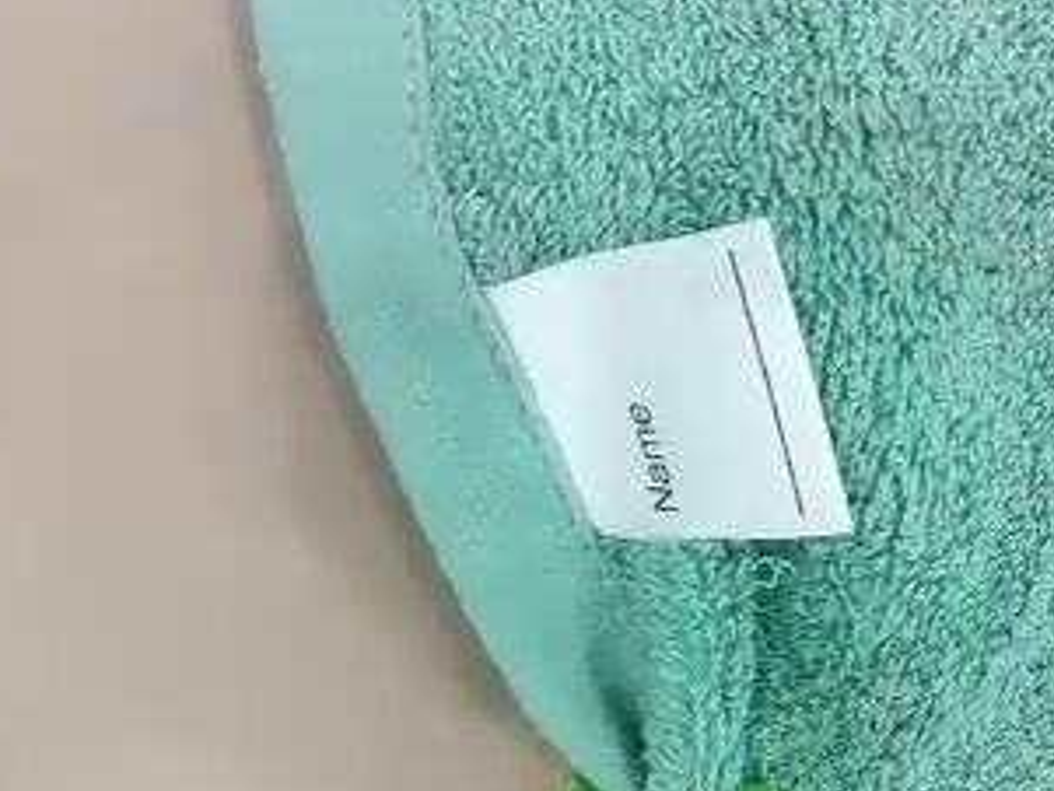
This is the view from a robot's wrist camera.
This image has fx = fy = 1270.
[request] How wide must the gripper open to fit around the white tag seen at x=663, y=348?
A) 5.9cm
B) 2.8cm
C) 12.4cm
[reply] B) 2.8cm
